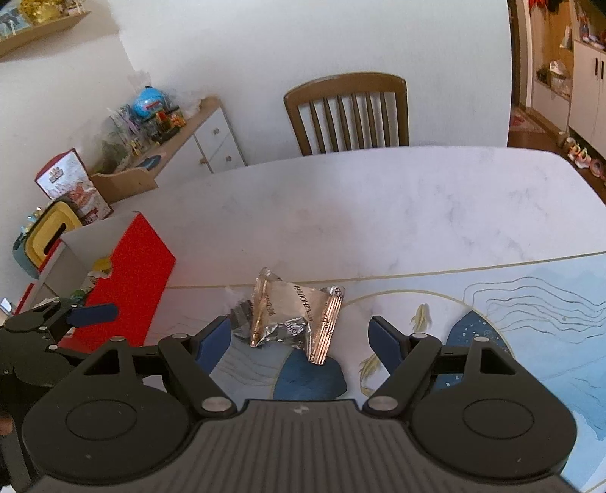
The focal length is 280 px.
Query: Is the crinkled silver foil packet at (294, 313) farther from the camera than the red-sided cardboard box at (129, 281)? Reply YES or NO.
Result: NO.
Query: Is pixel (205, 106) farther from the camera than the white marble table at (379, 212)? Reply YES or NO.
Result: YES.
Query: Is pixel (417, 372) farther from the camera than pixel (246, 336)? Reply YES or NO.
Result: NO.
